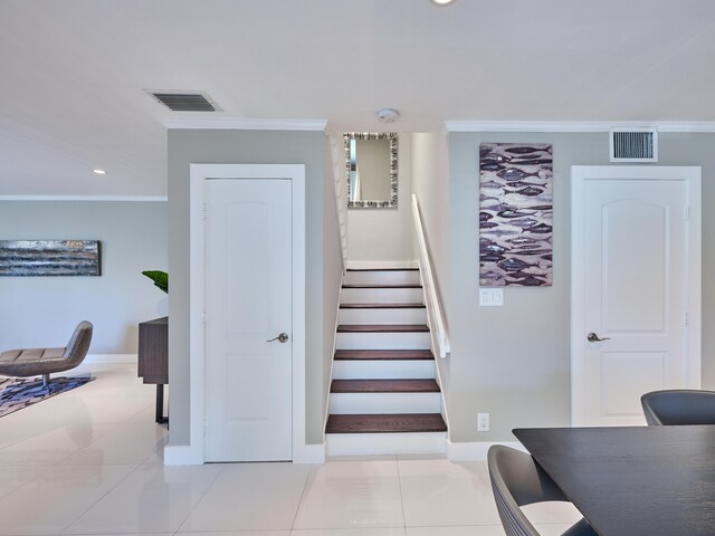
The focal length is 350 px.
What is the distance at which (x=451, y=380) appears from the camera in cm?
256

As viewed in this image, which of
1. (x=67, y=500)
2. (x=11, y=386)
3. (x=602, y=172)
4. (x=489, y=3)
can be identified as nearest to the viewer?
(x=489, y=3)

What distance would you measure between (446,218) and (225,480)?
2415 mm

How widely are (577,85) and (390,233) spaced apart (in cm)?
325

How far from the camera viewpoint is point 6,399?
378 centimetres

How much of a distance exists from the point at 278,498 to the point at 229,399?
29.7 inches

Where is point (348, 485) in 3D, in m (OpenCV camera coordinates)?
(-0.06, 1.41, 2.26)

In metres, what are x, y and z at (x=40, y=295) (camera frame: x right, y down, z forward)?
(-4.72, 0.41, 5.16)

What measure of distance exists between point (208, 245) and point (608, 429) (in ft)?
8.24

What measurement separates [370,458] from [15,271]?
5.91m

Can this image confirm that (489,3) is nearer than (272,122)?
Yes

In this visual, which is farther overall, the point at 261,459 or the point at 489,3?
the point at 261,459

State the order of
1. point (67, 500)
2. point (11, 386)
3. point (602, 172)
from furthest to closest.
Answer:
point (11, 386) > point (602, 172) > point (67, 500)

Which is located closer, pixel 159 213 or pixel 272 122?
pixel 272 122

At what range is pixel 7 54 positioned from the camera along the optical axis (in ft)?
5.66

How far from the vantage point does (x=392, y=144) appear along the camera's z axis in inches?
203

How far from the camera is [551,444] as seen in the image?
1.29m

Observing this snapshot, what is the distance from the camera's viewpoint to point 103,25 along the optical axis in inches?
60.1

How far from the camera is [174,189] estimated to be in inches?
99.3

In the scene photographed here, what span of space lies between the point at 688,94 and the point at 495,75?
128 cm

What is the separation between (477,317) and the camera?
257cm

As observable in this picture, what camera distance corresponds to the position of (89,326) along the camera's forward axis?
4316 mm

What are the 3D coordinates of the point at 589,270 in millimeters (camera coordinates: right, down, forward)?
(1718, 21, 2568)
